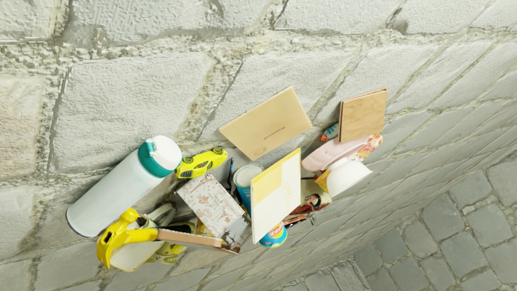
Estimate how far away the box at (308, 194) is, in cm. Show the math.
Opposite edges: (289, 215), (331, 199)
Real size across the view ≈ 12.3 cm
Apparent size = √((331 − 289)² + (215 − 199)²) = 45 px
Focal length ≈ 490 px
Depth = focal length × real size / apparent size = 490 × 12.3 / 45 = 133.9 cm
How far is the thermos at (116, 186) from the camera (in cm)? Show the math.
Opposite edges: (72, 229), (175, 142)
Real size across the view ≈ 21.9 cm
Apparent size = √((175 − 72)² + (229 − 142)²) = 135 px
Depth = focal length × real size / apparent size = 490 × 21.9 / 135 = 79.5 cm
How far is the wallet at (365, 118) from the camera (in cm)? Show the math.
Opposite edges: (386, 89), (339, 142)
Real size across the view ≈ 14.9 cm
Apparent size = √((386 − 339)² + (142 − 89)²) = 71 px
Depth = focal length × real size / apparent size = 490 × 14.9 / 71 = 102.8 cm
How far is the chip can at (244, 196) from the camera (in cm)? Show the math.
Opposite edges: (243, 165), (275, 248)
Real size across the view ≈ 19.9 cm
Apparent size = √((275 − 243)² + (248 − 165)²) = 89 px
Depth = focal length × real size / apparent size = 490 × 19.9 / 89 = 109.6 cm
